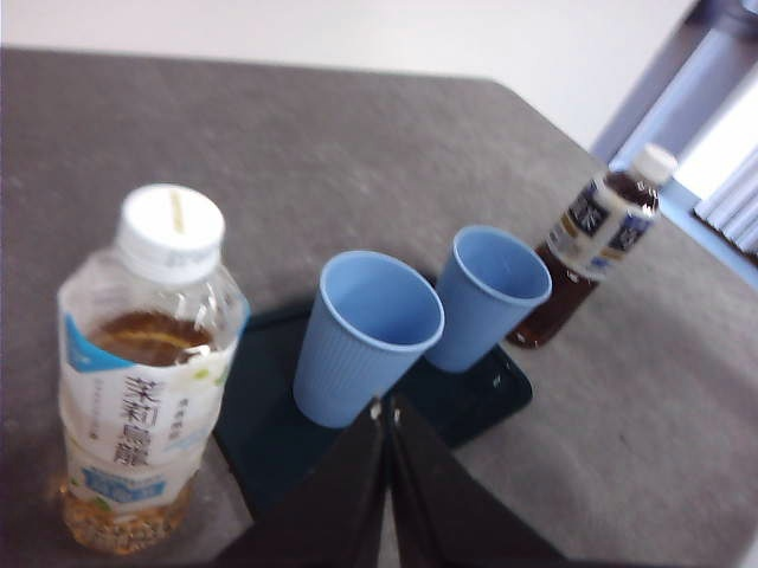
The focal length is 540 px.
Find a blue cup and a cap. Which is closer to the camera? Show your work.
Blue cup: pixel (377, 314), depth ~ 38.6 cm
Cap: pixel (169, 233), depth ~ 16.6 cm
Depths: 16.6 < 38.6
Closer to the camera: cap
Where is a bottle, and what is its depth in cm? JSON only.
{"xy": [154, 312], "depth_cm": 17.9}
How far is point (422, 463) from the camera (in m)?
0.09
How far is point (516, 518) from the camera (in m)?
0.07
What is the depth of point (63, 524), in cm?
28.6
